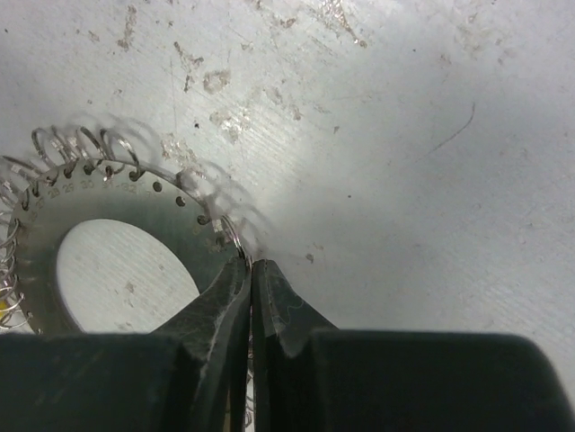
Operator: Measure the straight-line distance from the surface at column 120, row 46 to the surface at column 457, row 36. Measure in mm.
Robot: Approximately 117 millimeters.
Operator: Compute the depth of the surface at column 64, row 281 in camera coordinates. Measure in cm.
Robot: Close to 19.4 centimeters.
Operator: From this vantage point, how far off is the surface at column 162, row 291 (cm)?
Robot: 18.0 centimeters or so.
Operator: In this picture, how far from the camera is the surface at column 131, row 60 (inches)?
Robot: It's about 5.7 inches away.
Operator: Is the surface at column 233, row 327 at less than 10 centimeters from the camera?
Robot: yes
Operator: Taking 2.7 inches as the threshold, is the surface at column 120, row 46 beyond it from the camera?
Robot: yes
